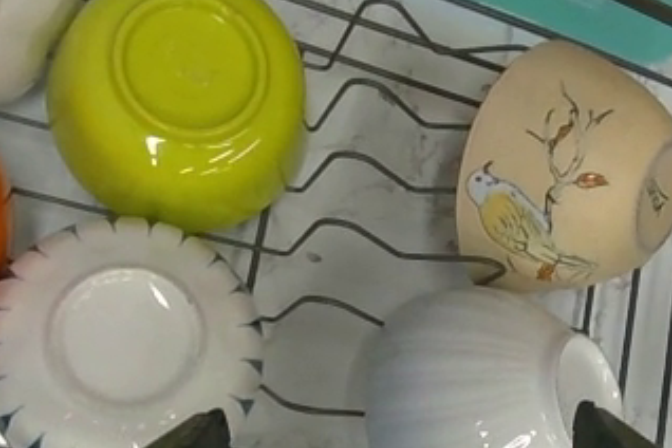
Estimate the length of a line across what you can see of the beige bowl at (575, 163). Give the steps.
Physical span ≈ 9.6 cm
Edge pixels: (542, 287), (607, 62)
Span in the image = √((607 - 542)² + (287 - 62)²) = 234 px
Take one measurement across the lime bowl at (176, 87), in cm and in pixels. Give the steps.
Physical span ≈ 10.1 cm
Edge pixels: (47, 91), (302, 107)
Span in the image = √((302 - 47)² + (107 - 91)²) = 256 px
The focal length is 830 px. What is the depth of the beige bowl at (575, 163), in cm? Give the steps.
Depth = focal length · physical span / span in the image = 830 · 9.6 / 234 = 34.1 cm
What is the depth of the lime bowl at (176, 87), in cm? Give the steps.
Depth = focal length · physical span / span in the image = 830 · 10.1 / 256 = 32.7 cm
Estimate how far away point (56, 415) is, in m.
0.293
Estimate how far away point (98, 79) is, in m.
0.311
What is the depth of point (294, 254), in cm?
40.0
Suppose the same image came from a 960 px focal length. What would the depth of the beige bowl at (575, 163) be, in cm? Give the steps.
Depth = focal length · physical span / span in the image = 960 · 9.6 / 234 = 39.4 cm
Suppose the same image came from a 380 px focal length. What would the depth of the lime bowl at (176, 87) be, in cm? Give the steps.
Depth = focal length · physical span / span in the image = 380 · 10.1 / 256 = 15.0 cm
